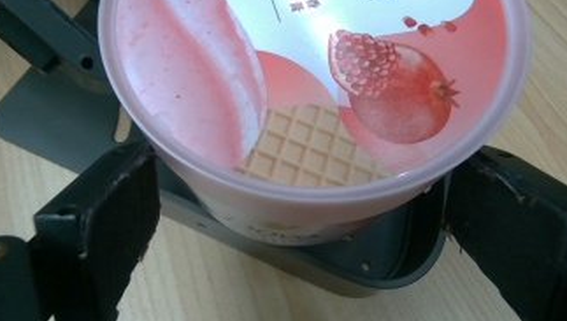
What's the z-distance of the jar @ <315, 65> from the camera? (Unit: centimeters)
Approximately 6.9cm
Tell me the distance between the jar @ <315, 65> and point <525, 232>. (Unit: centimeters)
Approximately 4.9cm
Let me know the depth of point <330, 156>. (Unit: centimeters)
Approximately 6.5cm
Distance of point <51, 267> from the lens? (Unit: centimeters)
Approximately 6.0cm
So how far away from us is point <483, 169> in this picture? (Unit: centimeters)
Approximately 8.1cm
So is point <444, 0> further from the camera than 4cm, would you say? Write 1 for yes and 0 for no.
1
